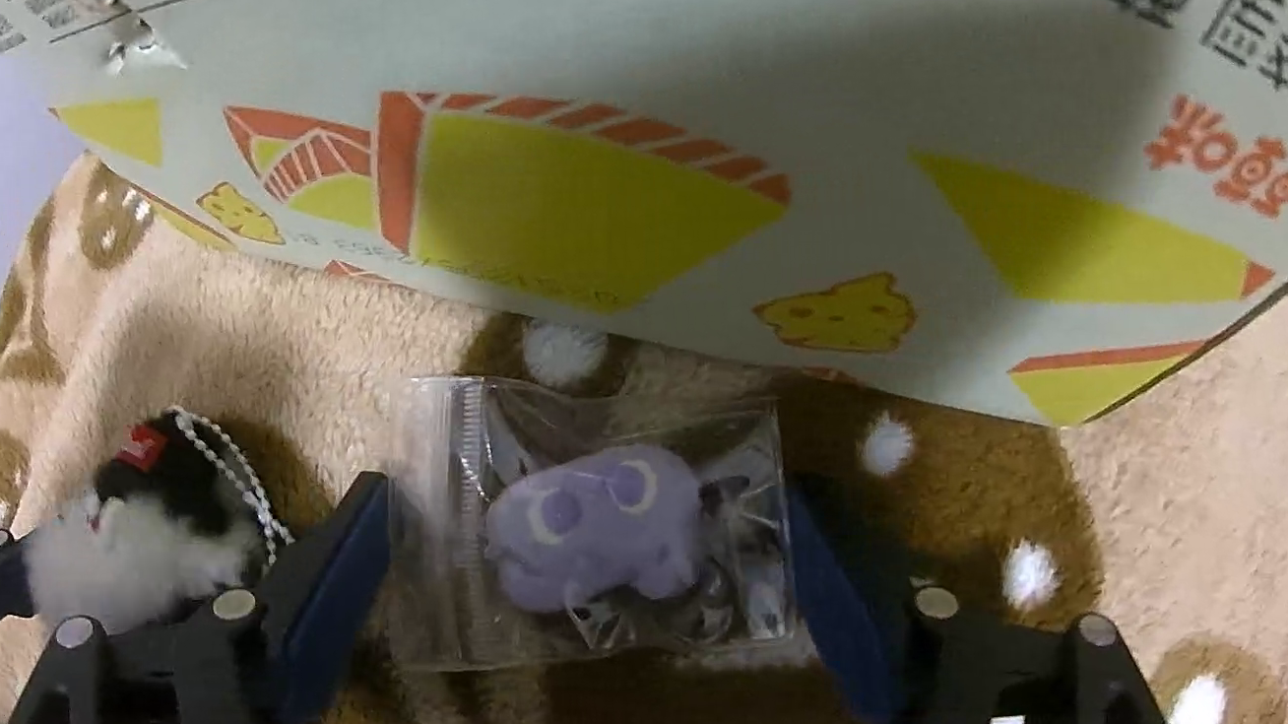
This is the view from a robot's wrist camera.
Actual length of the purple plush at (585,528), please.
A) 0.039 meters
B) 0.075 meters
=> A
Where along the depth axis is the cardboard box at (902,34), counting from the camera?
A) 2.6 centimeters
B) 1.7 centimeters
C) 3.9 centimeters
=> C
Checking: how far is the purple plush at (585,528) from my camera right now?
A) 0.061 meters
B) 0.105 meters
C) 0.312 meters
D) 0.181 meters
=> B
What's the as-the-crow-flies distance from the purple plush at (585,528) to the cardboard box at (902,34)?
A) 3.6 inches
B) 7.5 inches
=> A
